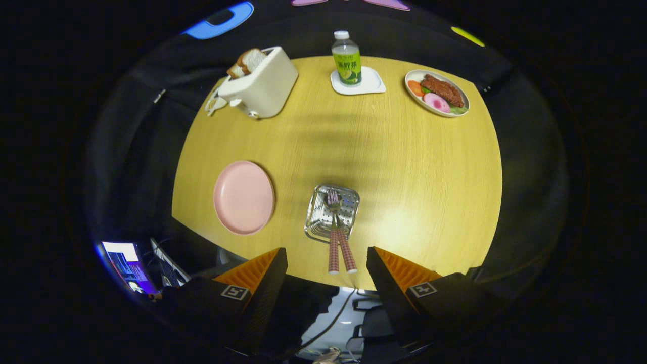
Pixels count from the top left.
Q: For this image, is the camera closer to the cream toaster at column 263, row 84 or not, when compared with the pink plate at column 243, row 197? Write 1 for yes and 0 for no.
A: 1
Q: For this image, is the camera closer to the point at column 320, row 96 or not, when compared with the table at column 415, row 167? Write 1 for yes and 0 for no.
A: 0
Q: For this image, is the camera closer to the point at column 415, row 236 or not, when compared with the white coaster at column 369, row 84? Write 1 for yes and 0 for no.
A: 1
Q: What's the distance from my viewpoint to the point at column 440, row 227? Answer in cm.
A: 29.1 cm
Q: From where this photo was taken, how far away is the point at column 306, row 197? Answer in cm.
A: 36.7 cm
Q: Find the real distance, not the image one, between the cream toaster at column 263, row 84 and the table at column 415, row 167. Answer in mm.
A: 407 mm
